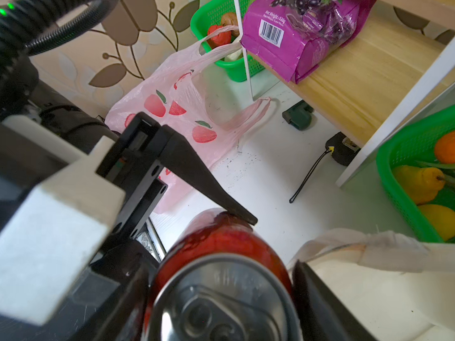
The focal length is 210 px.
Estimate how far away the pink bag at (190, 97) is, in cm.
53.1
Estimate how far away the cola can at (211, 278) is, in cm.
8.2
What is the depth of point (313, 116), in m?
0.49
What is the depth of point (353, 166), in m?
0.33
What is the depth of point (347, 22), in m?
0.31
